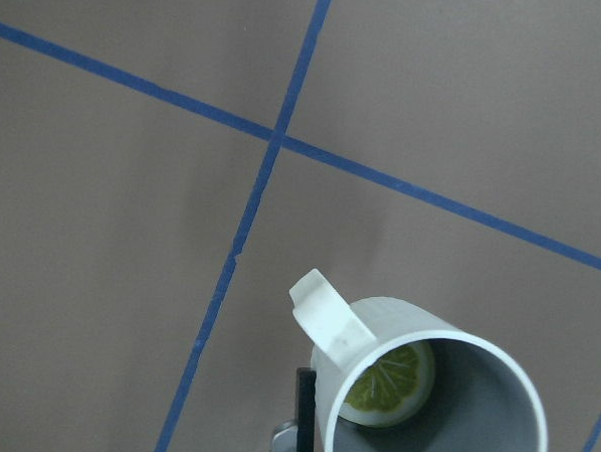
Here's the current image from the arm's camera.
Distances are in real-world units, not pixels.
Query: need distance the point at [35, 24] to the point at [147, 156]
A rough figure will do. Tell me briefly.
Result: Straight line: 13 cm.
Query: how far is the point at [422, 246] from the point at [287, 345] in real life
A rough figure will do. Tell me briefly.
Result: Straight line: 16 cm.
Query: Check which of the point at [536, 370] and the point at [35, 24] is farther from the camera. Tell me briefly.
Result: The point at [536, 370] is further away.
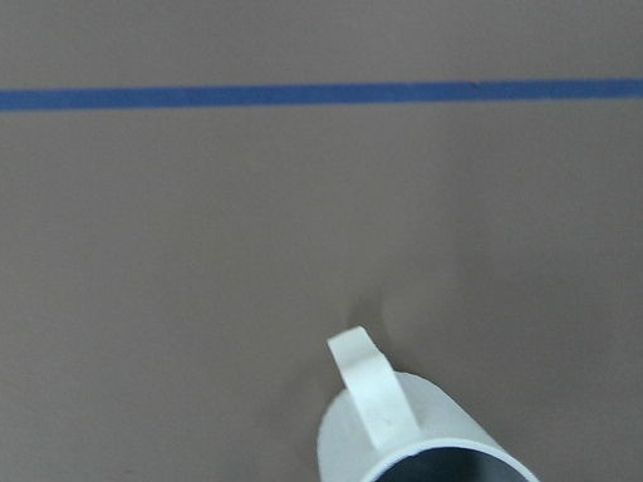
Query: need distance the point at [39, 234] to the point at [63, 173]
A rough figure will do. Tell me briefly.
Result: Straight line: 3 cm.
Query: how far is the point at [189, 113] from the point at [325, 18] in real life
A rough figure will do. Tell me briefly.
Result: Straight line: 8 cm.
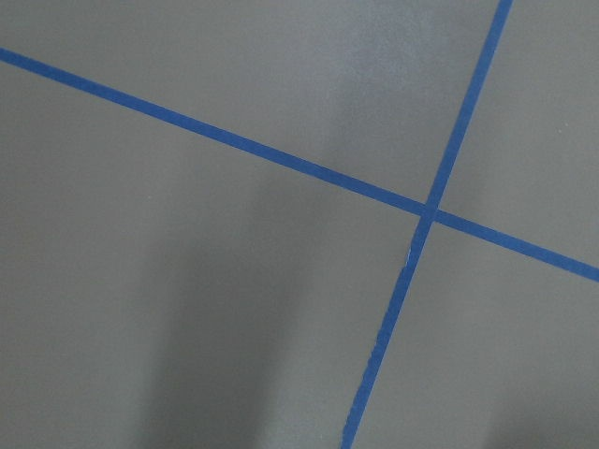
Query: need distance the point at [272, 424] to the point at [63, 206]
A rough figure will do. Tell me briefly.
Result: Straight line: 23 cm.
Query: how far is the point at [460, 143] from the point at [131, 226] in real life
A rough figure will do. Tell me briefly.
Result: Straight line: 27 cm.
